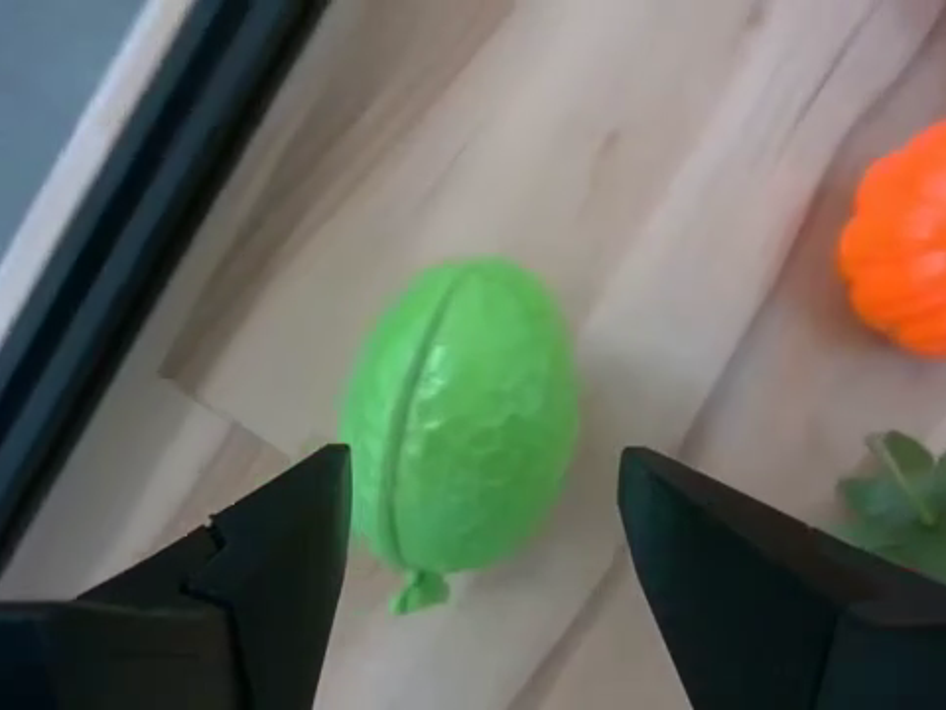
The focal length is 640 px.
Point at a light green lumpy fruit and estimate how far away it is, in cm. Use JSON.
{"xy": [460, 401], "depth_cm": 11.8}
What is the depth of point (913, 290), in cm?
12.8
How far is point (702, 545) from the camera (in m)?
0.080
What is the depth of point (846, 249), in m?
0.142
